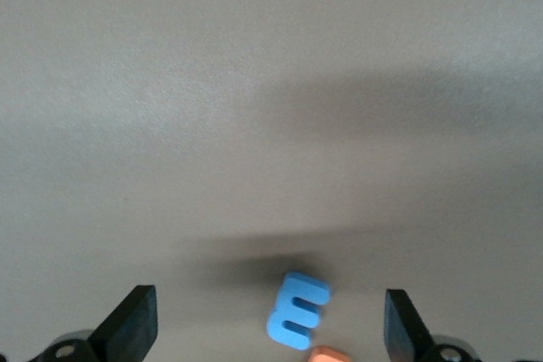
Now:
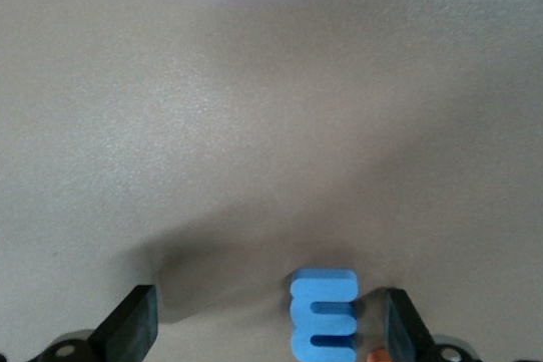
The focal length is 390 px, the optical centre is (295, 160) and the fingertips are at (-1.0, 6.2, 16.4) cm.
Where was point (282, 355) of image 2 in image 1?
[258, 326]
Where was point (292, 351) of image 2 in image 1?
[266, 326]
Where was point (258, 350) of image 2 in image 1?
[242, 316]
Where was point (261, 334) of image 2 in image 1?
[249, 304]
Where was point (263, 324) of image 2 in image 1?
[253, 298]
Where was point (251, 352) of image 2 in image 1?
[236, 317]
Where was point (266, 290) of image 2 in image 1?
[264, 277]
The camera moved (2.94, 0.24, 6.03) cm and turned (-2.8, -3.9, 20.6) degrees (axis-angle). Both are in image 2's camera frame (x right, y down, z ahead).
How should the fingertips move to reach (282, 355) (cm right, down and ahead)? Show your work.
In image 1: (258, 326)
Lens distortion: small
Without the rotation = (258, 326) rotated by (2.8, 3.9, -20.6) degrees = (341, 302)
Parallax in x = 341 - 282 = 59 px
Pixels from centre = 341 - 295 = 46 px
Depth = (focal length * move right - pixels from centre * move ahead) / parallax = (390 * 2.94 - 46 * 6.03) / 59 = (1146.6 - 277.38) / 59 = 869.22 / 59 = 14.7 cm
Right of the camera = (x - centre x) * depth / focal length = (282 - 295) * 14.7 / 390 = -0.5 cm
Down from the camera = (y - centre y) * depth / focal length = (355 - 160) * 14.7 / 390 = 7.3 cm
From the fingertips = (right, down, depth) - fingertips = (-0.5, 7.3, 14.7) - (-1.0, 6.2, 16.4) = (0.5, 1.1, -1.7) cm
Between the fingers? maybe
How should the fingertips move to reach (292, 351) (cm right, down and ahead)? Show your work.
In image 1: (266, 326)
Lens distortion: small
Without the rotation = (266, 326) rotated by (2.8, 3.9, -20.6) degrees = (348, 300)
Parallax in x = 348 - 292 = 56 px
Pixels from centre = 348 - 295 = 53 px
Depth = (focal length * move right - pixels from centre * move ahead) / parallax = (390 * 2.94 - 53 * 6.03) / 56 = (1146.6 - 319.59) / 56 = 827.01 / 56 = 14.8 cm
Right of the camera = (x - centre x) * depth / focal length = (292 - 295) * 14.8 / 390 = -0.1 cm
Down from the camera = (y - centre y) * depth / focal length = (351 - 160) * 14.8 / 390 = 7.2 cm
From the fingertips = (right, down, depth) - fingertips = (-0.1, 7.2, 14.8) - (-1.0, 6.2, 16.4) = (0.9, 1.0, -1.6) cm
Between the fingers? yes
